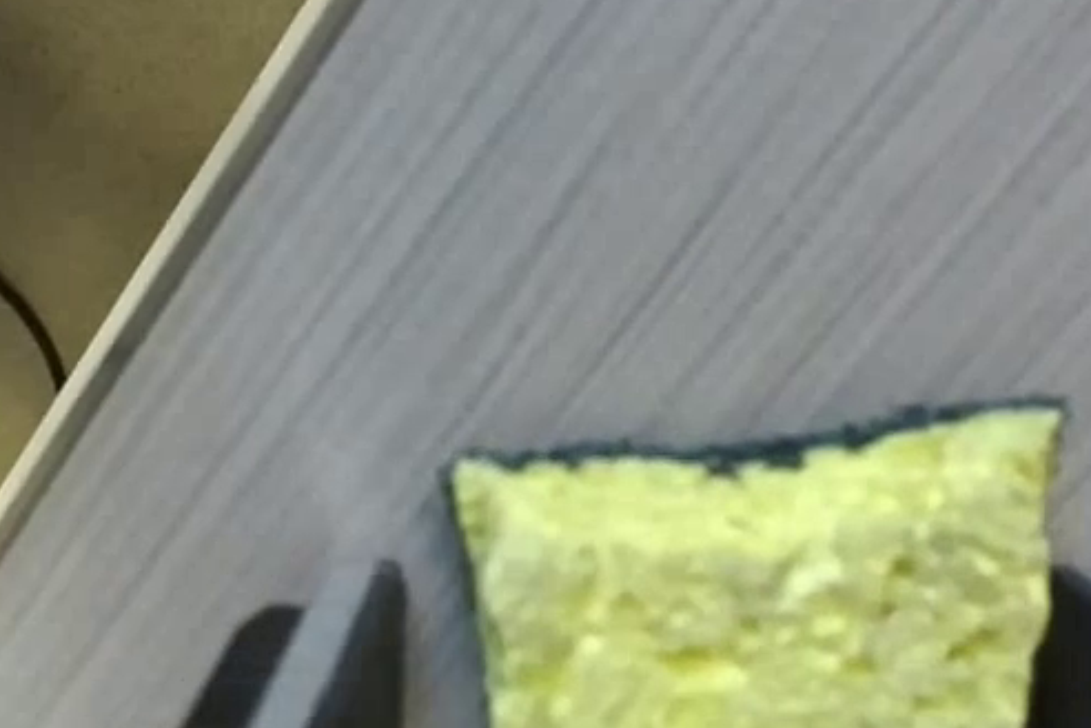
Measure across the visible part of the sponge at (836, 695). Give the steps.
True size ≈ 5.0 cm
Endpoints: (483, 675), (1027, 707)
Size in pixels = √((1027 − 483)² + (707 − 675)²) = 545 px
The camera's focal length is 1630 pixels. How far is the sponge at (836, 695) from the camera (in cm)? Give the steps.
Distance = focal length × true size / size in pixels = 1630 × 5.0 / 545 = 15.0 cm
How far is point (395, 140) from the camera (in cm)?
14.0
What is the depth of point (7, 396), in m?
1.204
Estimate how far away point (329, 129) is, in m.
0.140
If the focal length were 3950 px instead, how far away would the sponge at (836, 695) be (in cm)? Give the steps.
Distance = focal length × true size / size in pixels = 3950 × 5.0 / 545 = 36.2 cm
